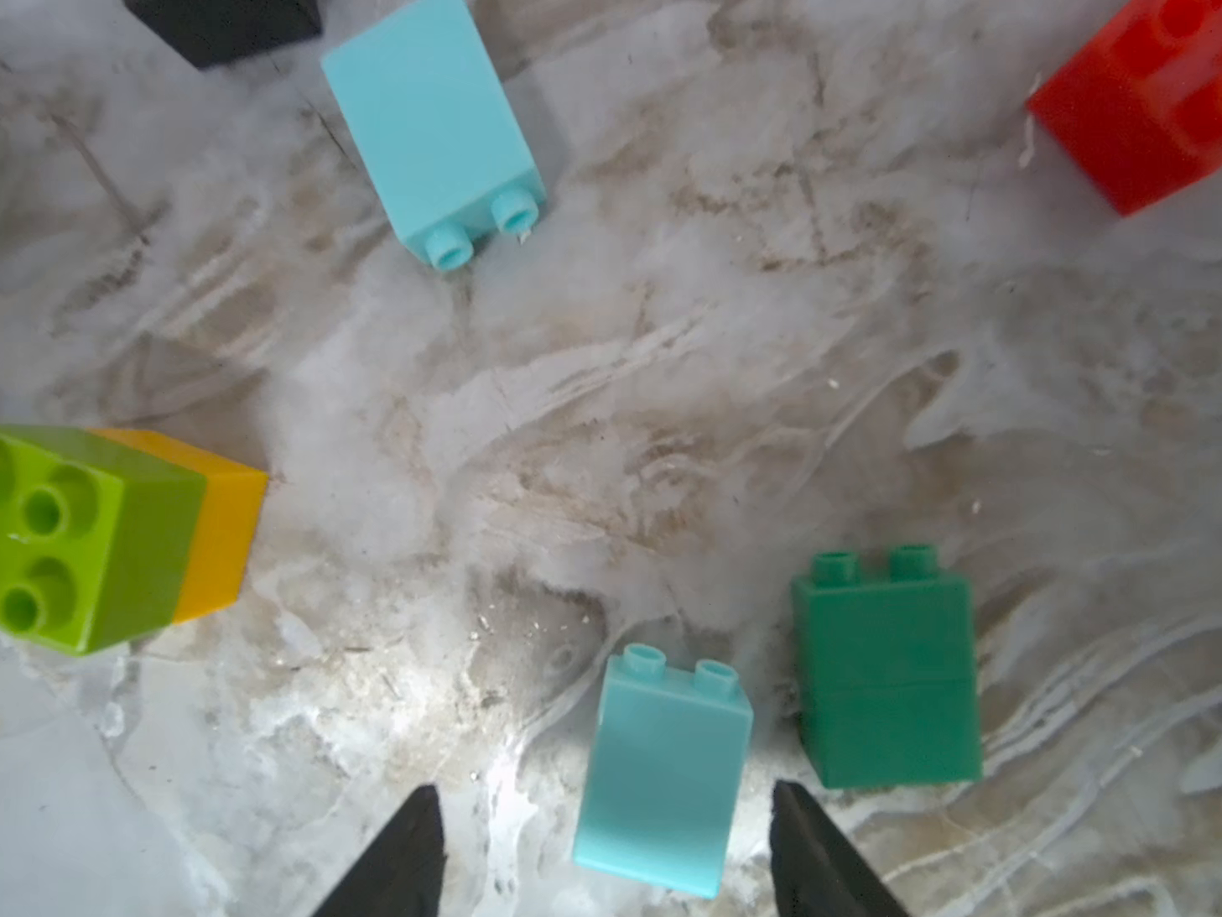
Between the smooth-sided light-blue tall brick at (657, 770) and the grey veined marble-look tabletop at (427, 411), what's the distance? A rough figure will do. Roughly 9 centimetres in a straight line.
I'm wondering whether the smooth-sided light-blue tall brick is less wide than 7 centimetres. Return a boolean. True
